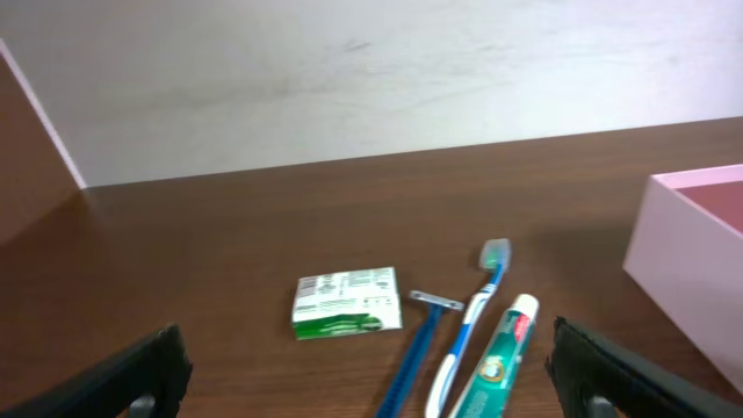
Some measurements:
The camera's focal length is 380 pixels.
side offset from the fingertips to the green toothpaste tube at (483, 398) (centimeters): right: 7.0
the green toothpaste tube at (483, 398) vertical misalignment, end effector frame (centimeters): down: 13.7
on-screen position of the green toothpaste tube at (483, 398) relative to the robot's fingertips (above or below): below
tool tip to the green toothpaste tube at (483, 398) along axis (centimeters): 8.8
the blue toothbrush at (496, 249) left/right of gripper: right
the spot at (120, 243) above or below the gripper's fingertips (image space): above
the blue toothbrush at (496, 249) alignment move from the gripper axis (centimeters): right: 11.9, down: 12.0
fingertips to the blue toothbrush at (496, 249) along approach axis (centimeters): 23.6
